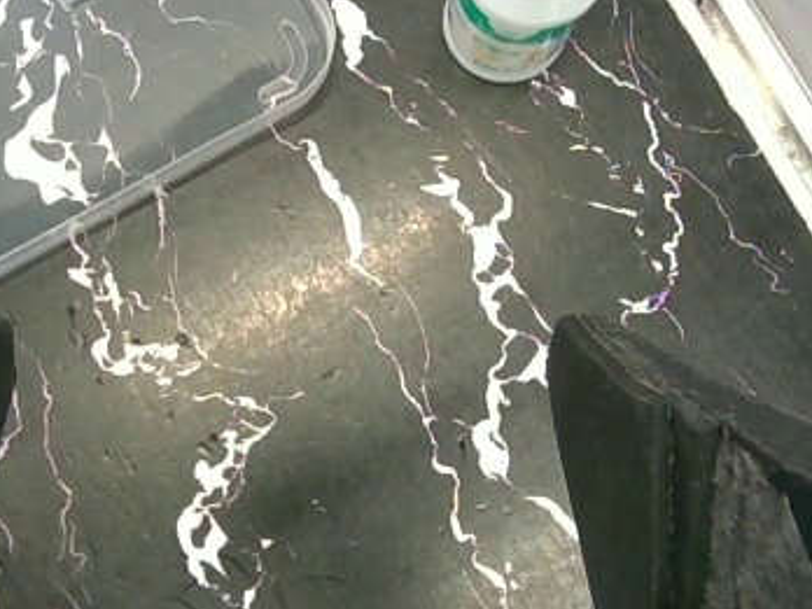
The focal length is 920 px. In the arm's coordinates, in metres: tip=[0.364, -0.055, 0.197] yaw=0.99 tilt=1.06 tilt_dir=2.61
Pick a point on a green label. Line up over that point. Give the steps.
Green label: pixel (474, 12)
Going straight down, the gripper lands at: (330, 362)
Offset right in the picture ≈ 0.048 m
Offset up in the picture ≈ 0.109 m
Picture right, in the arm's axes = (cos(yaw), sin(yaw)) = (cos(0.99), sin(0.99)) = (0.549, 0.836)
Picture up, in the arm's axes = (-sin(yaw), cos(yaw)) = (-0.836, 0.549)
Move = offset right * picture right + offset up * picture up = 0.048 * (0.549, 0.836) + 0.109 * (-0.836, 0.549) = (-0.065, 0.100) m
New position = tip + move = (0.364, -0.055) + (-0.065, 0.100) = (0.299, 0.045) m
Length of the move = sqrt((-0.065)^2 + 0.100^2) = 0.119 m
Lined up already (within 0.02 m)? 0.119 >= 0.02, so no
